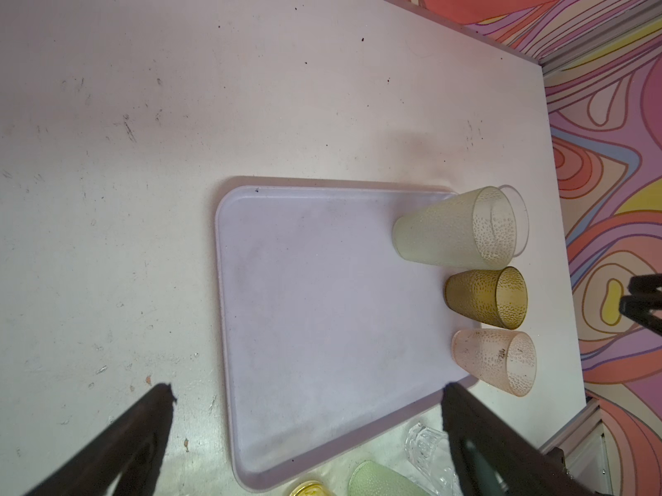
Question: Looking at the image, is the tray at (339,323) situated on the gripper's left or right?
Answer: Right

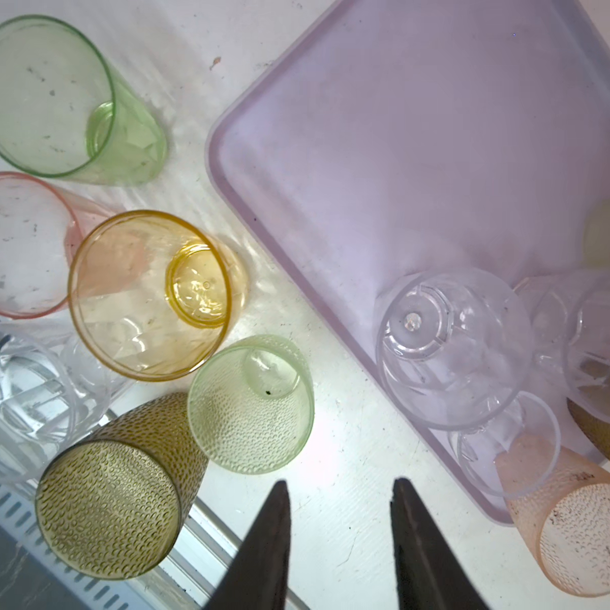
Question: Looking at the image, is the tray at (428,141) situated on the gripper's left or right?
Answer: Right

